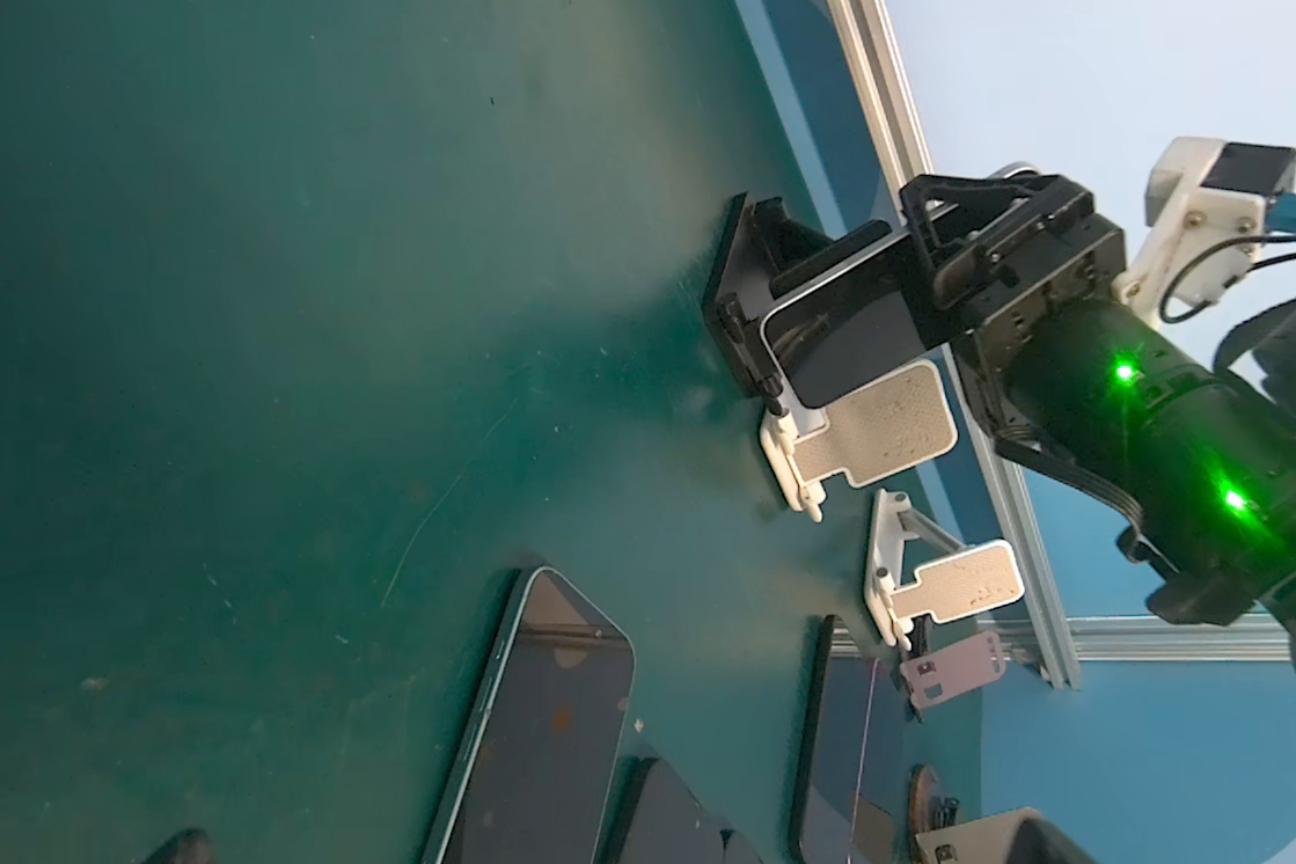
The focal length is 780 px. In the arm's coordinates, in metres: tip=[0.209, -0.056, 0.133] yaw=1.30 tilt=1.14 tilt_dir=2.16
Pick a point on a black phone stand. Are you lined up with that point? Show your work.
Black phone stand: pixel (740, 293)
Going straight down, the gripper lands at: (119, 774)
Gap right in the image ≈ 0.273 m
Gap up in the image ≈ 0.195 m
Image right, in the arm's axes = (cos(yaw), sin(yaw)) = (cos(1.30), sin(1.30)) = (0.267, 0.964)
Image up, in the arm's axes = (-sin(yaw), cos(yaw)) = (-0.964, 0.267)
Move = gap right · image right + gap up · image up = 0.273 · (0.267, 0.964) + 0.195 · (-0.964, 0.267) = (-0.115, 0.315) m
Target = tip + move = (0.209, -0.056) + (-0.115, 0.315) = (0.094, 0.259) m
Distance to move = √((-0.115)² + 0.315²) = 0.335 m
Lined up (within 0.02 m)? 0.335 ≥ 0.02, so no
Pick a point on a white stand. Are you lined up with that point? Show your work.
White stand: pixel (876, 426)
Going straight down, the gripper lands at: (119, 774)
Gap right in the image ≈ 0.354 m
Gap up in the image ≈ 0.137 m
Image right, in the arm's axes = (cos(yaw), sin(yaw)) = (cos(1.30), sin(1.30)) = (0.267, 0.964)
Image up, in the arm's axes = (-sin(yaw), cos(yaw)) = (-0.964, 0.267)
Move = gap right · image right + gap up · image up = 0.354 · (0.267, 0.964) + 0.137 · (-0.964, 0.267) = (-0.038, 0.378) m
Target = tip + move = (0.209, -0.056) + (-0.038, 0.378) = (0.171, 0.322) m
Distance to move = √((-0.038)² + 0.378²) = 0.380 m
Lined up (within 0.02 m)? 0.380 ≥ 0.02, so no
